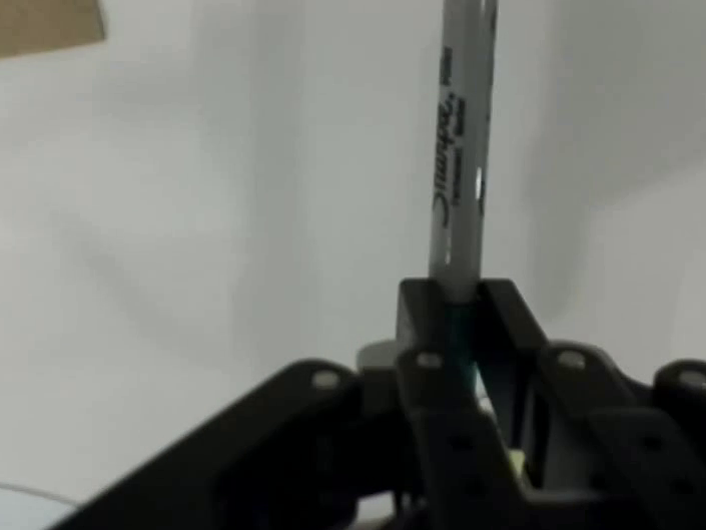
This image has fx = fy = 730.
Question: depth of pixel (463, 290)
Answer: Its depth is about 0.170 metres.

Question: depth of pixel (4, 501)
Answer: Its depth is about 0.233 metres.

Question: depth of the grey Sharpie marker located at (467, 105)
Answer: Its depth is about 0.156 metres.

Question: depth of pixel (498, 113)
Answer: Its depth is about 0.210 metres.

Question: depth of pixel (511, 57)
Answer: Its depth is about 0.205 metres.

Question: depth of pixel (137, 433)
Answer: Its depth is about 0.232 metres.

